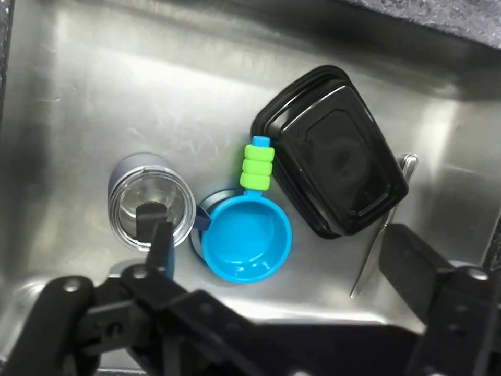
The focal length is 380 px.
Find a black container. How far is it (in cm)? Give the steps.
Location: (337, 173)
Edge pixels: (287, 87), (370, 223)
Apparent size = sqrt((370 - 287)^2 + (223 - 87)^2) = 159 px
Real size: about 20.7 cm
Distance = focal length * real size / apparent size = 380 * 20.7 / 159 = 49.5 cm
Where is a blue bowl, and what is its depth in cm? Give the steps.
Location: (247, 236)
Edge pixels: (213, 271), (278, 206)
Apparent size = sqrt((278 - 213)^2 + (271 - 206)^2) = 92 px
Real size: about 11.6 cm
Distance = focal length * real size / apparent size = 380 * 11.6 / 92 = 47.9 cm
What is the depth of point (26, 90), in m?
0.410
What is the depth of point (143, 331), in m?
0.117
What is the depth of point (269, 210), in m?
0.496
